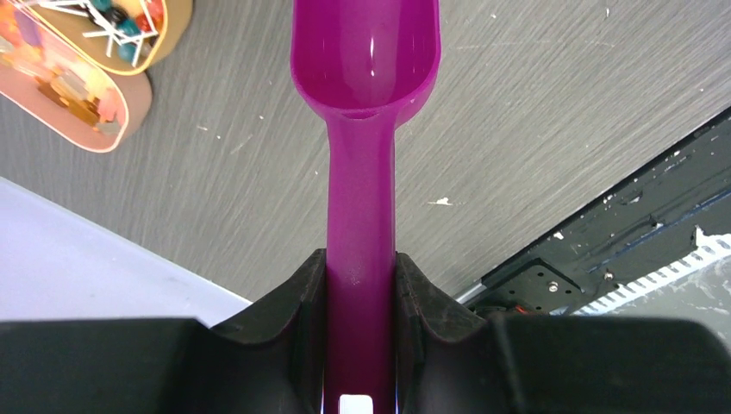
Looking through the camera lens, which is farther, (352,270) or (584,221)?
(584,221)

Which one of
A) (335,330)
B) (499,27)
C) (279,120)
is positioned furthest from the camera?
(279,120)

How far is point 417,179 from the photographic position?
1.159 feet

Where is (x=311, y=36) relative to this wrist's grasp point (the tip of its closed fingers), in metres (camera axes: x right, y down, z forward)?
(-0.019, -0.088, 0.001)

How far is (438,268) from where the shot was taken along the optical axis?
0.42 meters

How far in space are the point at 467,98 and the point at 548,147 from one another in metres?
0.08

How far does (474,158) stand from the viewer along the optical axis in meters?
0.33

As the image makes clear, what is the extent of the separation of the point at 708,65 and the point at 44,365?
13.97 inches

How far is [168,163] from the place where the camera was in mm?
402

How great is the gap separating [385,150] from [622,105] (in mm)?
245

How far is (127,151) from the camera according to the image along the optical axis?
0.40 metres

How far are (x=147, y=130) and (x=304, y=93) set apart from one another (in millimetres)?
316

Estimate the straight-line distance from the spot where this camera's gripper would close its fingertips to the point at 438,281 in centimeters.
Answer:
30.9

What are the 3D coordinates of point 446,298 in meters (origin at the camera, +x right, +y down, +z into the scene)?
(0.020, 0.022, 0.091)

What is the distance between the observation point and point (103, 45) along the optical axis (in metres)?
0.30

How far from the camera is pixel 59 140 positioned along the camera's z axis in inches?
16.19

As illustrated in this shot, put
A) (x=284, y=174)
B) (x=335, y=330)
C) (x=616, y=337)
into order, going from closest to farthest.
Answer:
(x=616, y=337), (x=335, y=330), (x=284, y=174)

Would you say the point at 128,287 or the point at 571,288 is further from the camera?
the point at 128,287

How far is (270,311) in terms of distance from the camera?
8.2cm

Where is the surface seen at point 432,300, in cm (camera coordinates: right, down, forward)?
(1.6, 2.2, 9.0)

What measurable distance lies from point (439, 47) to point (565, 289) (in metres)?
0.35

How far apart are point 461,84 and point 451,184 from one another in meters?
0.10

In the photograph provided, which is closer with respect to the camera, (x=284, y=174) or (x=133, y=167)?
(x=284, y=174)

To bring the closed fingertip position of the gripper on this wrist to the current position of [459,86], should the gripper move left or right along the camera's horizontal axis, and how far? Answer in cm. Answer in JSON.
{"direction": "right", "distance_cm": 7.6}

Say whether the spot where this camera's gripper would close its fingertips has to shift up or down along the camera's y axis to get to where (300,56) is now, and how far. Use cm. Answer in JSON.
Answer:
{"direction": "up", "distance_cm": 7.7}

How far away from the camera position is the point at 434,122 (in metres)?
0.31

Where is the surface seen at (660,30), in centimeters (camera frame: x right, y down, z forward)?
(19.3, -11.7, 24.1)
